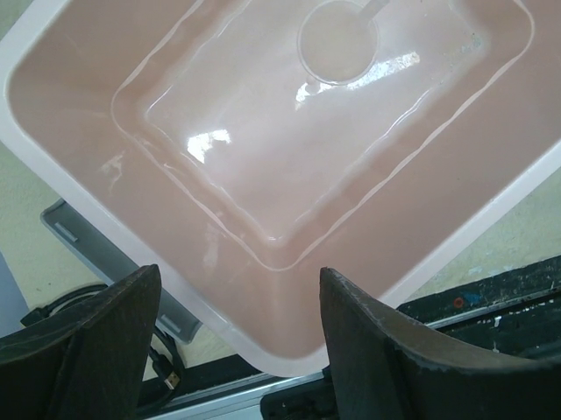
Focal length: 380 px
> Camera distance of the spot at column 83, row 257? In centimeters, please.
I'd estimate 18.8 cm.
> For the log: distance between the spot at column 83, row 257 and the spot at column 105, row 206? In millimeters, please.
approx 36 mm
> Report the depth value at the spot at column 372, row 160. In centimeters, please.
Roughly 32.4 cm.
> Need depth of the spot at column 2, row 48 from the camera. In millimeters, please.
152 mm, roughly.
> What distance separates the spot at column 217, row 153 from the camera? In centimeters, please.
About 31.2 cm from the camera.
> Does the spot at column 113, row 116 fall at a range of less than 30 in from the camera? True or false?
True.
